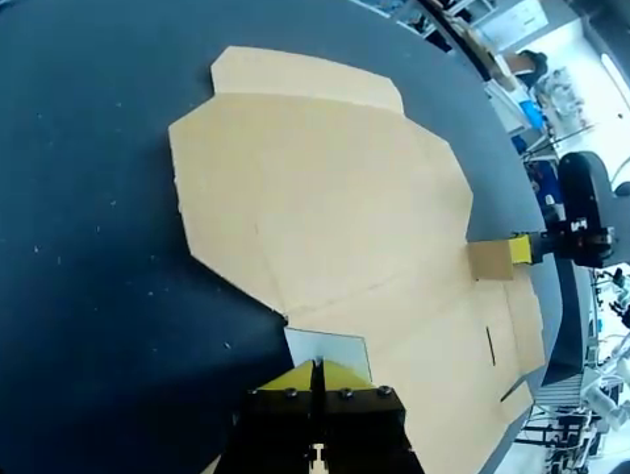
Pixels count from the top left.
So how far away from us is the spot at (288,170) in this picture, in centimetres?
15.9 centimetres.

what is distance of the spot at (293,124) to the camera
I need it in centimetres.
17.3 centimetres.

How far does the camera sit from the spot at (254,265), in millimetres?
130 millimetres.

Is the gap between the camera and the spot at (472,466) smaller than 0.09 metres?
No.

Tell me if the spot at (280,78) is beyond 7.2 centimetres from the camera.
Yes.

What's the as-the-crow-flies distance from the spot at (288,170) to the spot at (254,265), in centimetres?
6.1 centimetres.

